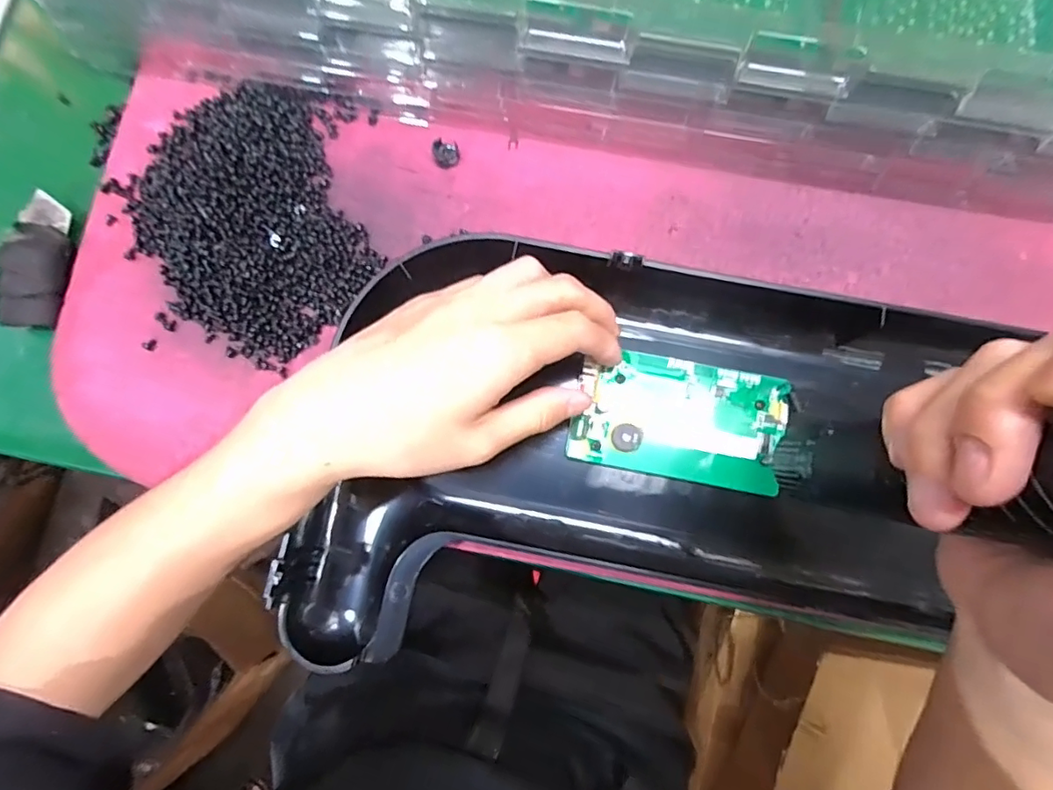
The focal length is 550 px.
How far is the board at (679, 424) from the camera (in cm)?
27.5
